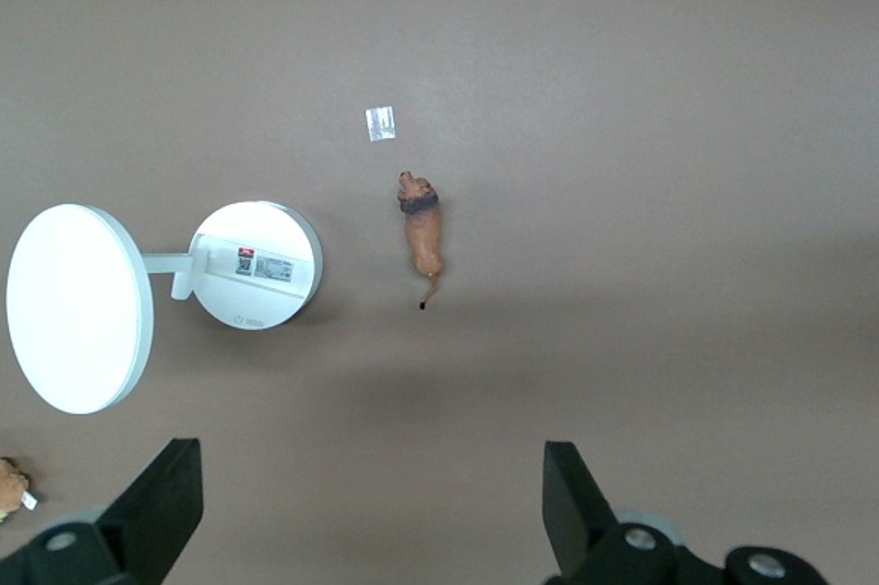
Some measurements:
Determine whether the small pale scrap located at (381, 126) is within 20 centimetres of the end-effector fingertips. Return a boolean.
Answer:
False
